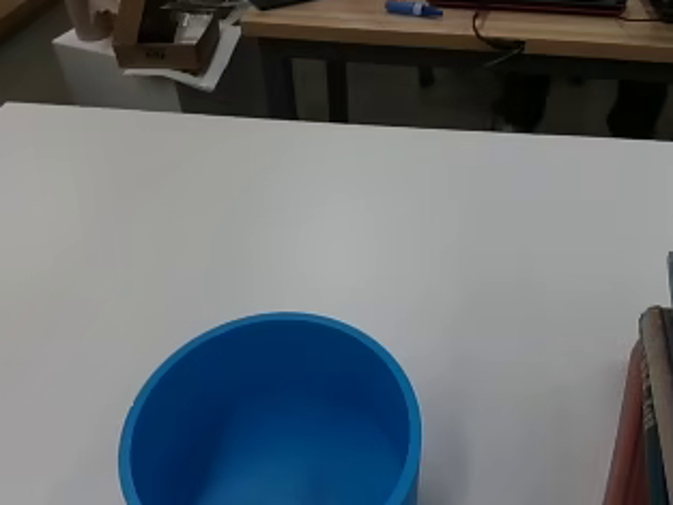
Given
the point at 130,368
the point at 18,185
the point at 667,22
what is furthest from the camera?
the point at 667,22

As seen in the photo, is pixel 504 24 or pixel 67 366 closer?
pixel 67 366

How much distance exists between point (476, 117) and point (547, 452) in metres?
1.962

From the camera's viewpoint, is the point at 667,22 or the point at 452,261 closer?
the point at 452,261

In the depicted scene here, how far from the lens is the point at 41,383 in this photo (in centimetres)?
51.2

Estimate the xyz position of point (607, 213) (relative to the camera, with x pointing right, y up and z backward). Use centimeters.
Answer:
(25.8, 3.7, -62.3)

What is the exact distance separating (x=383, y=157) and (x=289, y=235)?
6.00 inches

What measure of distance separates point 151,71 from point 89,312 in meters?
1.116

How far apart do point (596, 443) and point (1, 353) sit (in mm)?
461

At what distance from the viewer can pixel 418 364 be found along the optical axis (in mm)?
508

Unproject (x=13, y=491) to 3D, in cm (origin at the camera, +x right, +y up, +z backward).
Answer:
(-21.9, -16.2, -44.8)

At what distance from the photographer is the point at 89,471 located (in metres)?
0.457

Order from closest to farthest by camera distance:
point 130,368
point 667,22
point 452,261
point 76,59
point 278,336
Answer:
point 278,336, point 130,368, point 452,261, point 667,22, point 76,59

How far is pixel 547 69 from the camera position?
1.205m

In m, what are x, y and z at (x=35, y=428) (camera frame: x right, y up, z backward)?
(-0.220, -0.129, -0.484)

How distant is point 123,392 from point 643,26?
1101 millimetres

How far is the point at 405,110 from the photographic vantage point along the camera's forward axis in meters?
2.339

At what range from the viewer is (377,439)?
1.428 feet

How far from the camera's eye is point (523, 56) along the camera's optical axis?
119.2cm

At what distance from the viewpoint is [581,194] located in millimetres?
646

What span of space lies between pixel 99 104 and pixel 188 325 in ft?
4.414

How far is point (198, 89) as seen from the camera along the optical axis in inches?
60.86

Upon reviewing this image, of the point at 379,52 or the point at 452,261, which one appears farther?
the point at 379,52
